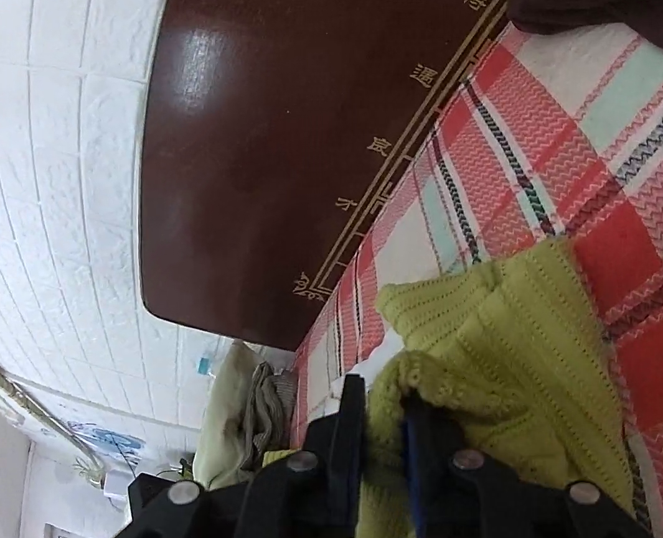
**Is the spot at [596, 384] farther from the camera than the spot at [155, 18]?
(a) Yes
(b) No**
b

**How far does the camera sit from the spot at [353, 200]?
(a) 3.4 cm
(b) 36.0 cm
(c) 7.5 cm
(d) 16.4 cm**
b

**Give the depth of the spot at [167, 155] relative to the camera.
(a) 32.5 cm
(b) 58.1 cm**
a

**Is the spot at [305, 22] nearer the camera than the spot at [333, 168], or is it the reverse?
(a) the spot at [333, 168]
(b) the spot at [305, 22]**
b

**Depth reading at the spot at [154, 426]?
(a) 232.4 cm
(b) 109.3 cm
(c) 1051.8 cm
(d) 494.5 cm**
b

**Measure how far the spot at [167, 155] and the spot at [155, 18] are from each other.
(a) 20.2 cm
(b) 13.0 cm
(c) 8.3 cm**
b

